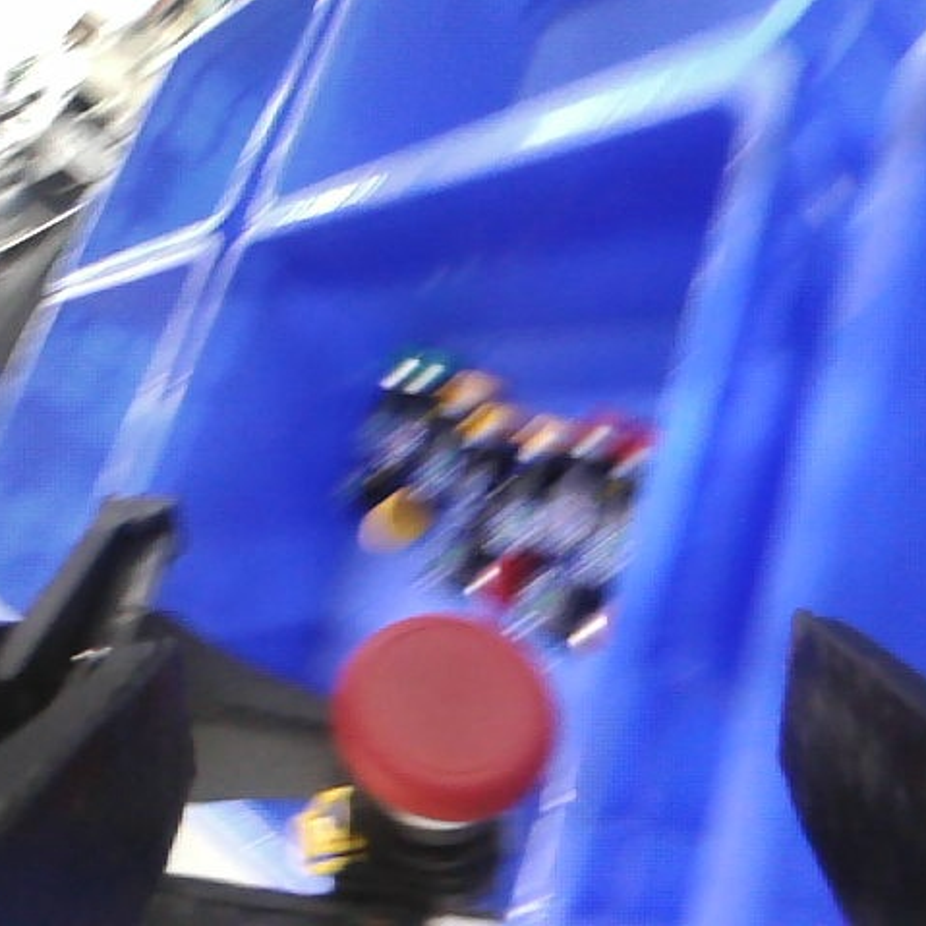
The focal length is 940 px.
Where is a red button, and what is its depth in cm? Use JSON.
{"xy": [443, 712], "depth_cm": 15.4}
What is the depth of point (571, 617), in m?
0.476
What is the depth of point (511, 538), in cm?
53.4
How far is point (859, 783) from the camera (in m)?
0.098
